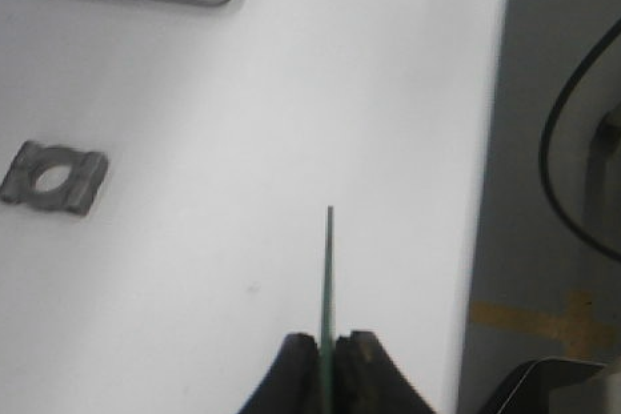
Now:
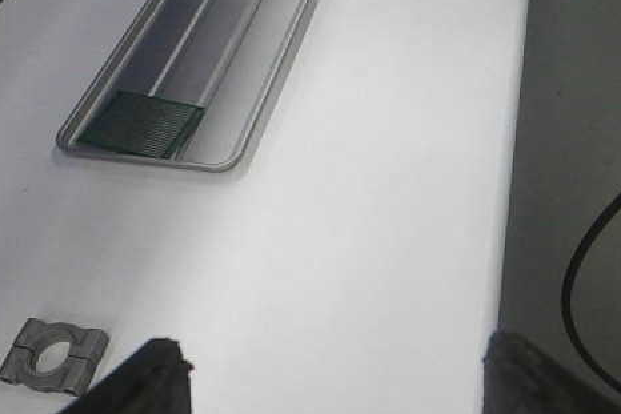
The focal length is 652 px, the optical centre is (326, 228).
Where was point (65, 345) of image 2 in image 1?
[65, 168]
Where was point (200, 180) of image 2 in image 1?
[194, 13]
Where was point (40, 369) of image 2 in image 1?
[41, 188]
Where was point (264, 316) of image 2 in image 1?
[265, 146]
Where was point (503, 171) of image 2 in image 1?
[499, 17]
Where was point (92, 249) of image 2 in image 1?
[85, 78]
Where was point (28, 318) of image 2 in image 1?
[25, 141]
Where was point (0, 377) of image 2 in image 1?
[0, 195]
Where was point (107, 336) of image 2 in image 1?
[106, 160]
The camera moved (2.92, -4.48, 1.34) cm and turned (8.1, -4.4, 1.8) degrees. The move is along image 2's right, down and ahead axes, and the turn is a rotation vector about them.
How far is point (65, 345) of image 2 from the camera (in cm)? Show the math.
In image 1: (65, 168)
Lens distortion: small
Without the rotation = (65, 168) rotated by (-8.1, 4.4, -1.8) degrees = (122, 268)
Parallax in y = 268 - 345 = -77 px
Pixels from centre = 268 - 228 = 40 px
Depth = (focal length * move down - pixels from centre * move ahead) / parallax = (652 * (-4.48) - 40 * 1.34) / (-77) = (-2920.96 - 53.6) / (-77) = -2974.56 / (-77) = 38.6 cm
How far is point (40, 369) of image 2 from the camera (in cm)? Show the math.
In image 1: (41, 188)
Lens distortion: small
Without the rotation = (41, 188) rotated by (-8.1, 4.4, -1.8) degrees = (99, 288)
Parallax in y = 288 - 369 = -81 px
Pixels from centre = 288 - 228 = 60 px
Depth = (focal length * move down - pixels from centre * move ahead) / parallax = (652 * (-4.48) - 60 * 1.34) / (-81) = (-2920.96 - 80.4) / (-81) = -3001.36 / (-81) = 37.1 cm
